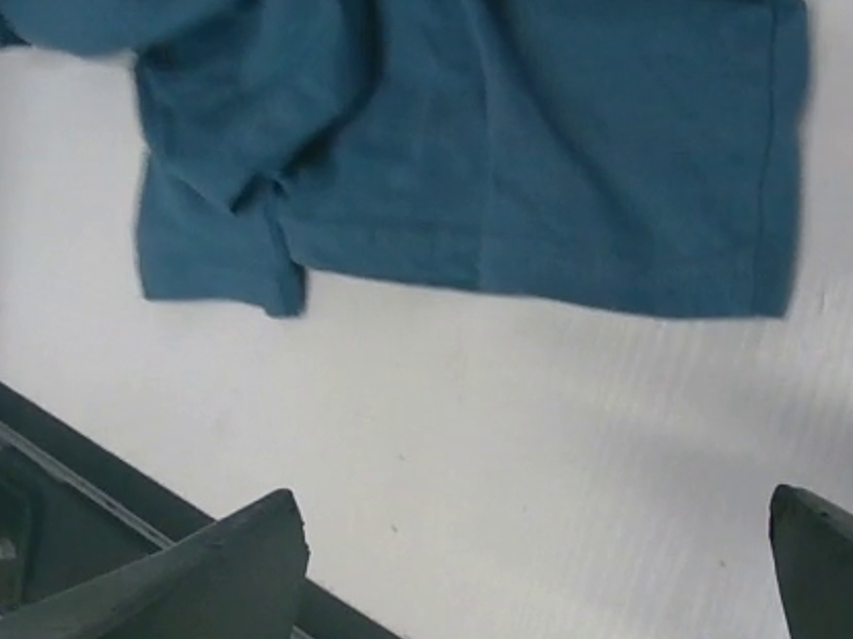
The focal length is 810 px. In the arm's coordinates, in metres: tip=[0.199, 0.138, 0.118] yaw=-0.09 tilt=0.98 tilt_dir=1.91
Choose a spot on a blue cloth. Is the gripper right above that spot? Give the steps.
Blue cloth: pixel (540, 102)
Where the gripper would land: (742, 459)
Error right in the image ~ -0.067 m
Error up in the image ~ 0.116 m
Image right, in the arm's axes = (cos(yaw), sin(yaw)) = (cos(-0.09), sin(-0.09)) = (0.996, -0.090)
Image up, in the arm's axes = (-sin(yaw), cos(yaw)) = (0.090, 0.996)
Move = error right * image right + error up * image up = -0.067 * (0.996, -0.090) + 0.116 * (0.090, 0.996) = (-0.056, 0.122) m
Goal = tip + move = (0.199, 0.138) + (-0.056, 0.122) = (0.143, 0.260) m
Length of the move = sqrt((-0.056)**2 + 0.122**2) = 0.134 m
Lined up (within 0.02 m)? 0.134 >= 0.02, so no
